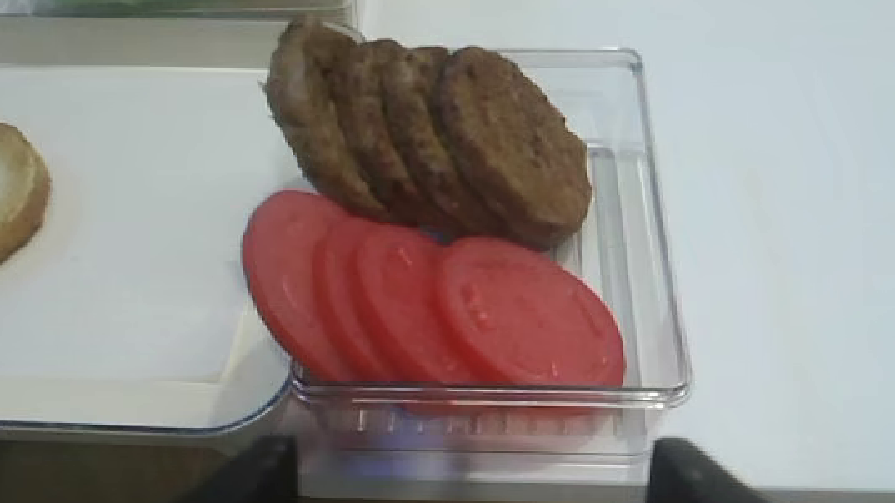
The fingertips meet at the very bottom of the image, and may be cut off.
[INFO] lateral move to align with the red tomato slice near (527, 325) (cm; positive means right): 2.1
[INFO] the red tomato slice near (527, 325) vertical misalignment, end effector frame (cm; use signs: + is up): -4.3
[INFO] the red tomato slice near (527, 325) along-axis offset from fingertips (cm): 17.9
